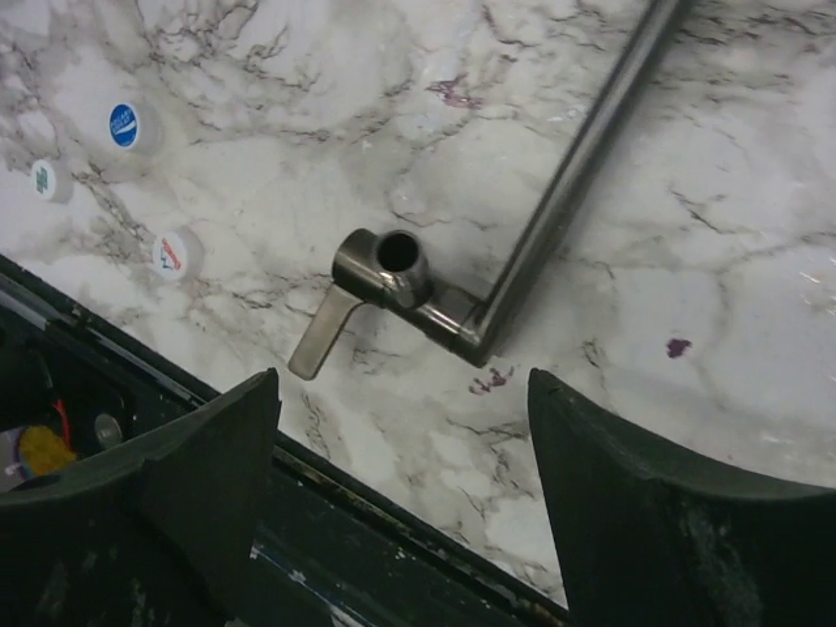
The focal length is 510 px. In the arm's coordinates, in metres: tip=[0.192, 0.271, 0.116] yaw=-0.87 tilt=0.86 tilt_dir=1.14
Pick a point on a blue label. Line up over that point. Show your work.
Blue label: pixel (123, 116)
Going straight down, the gripper lands at: (489, 343)
Offset right in the image ~ -0.231 m
Offset up in the image ~ 0.125 m
Image right, in the arm's axes = (cos(yaw), sin(yaw)) = (cos(-0.87), sin(-0.87)) = (0.645, -0.764)
Image up, in the arm's axes = (-sin(yaw), cos(yaw)) = (0.764, 0.645)
Move = offset right * image right + offset up * image up = -0.231 * (0.645, -0.764) + 0.125 * (0.764, 0.645) = (-0.053, 0.257) m
New position = tip + move = (0.192, 0.271) + (-0.053, 0.257) = (0.139, 0.528) m
Length of the move = sqrt((-0.053)**2 + 0.257**2) = 0.262 m
Lined up already (within 0.02 m)? 0.262 >= 0.02, so no
